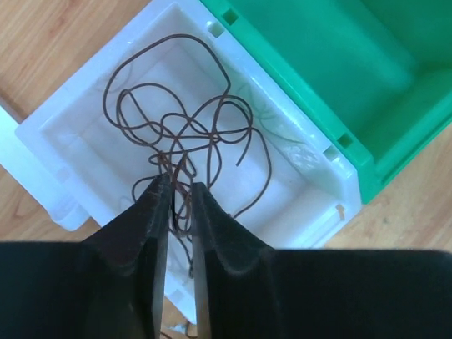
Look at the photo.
Cropping away the half of the image without the part of the white bin @ (x=308, y=204), which half would be kept, left or right? Return JSON. -> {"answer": "right"}
If this photo were rotated 180 degrees, which side would the white bin @ (x=308, y=204) be on, right or left? Return JSON. -> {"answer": "left"}
